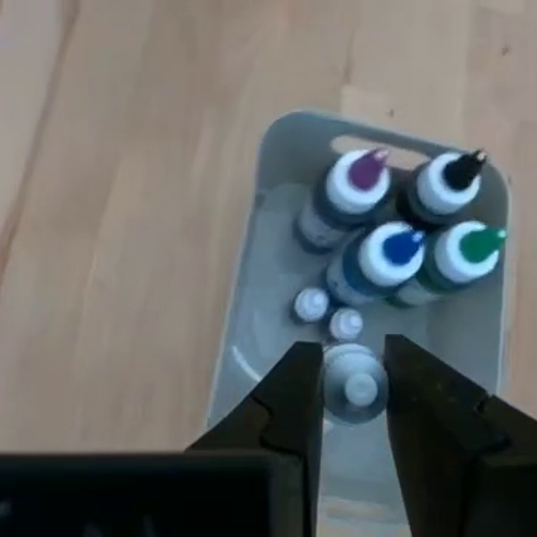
Question: How far would the fingers have to move in a straight line to touch the small white-capped food coloring bottle at [351, 375]?
A. 3.1 cm B. 1.7 cm
Answer: B

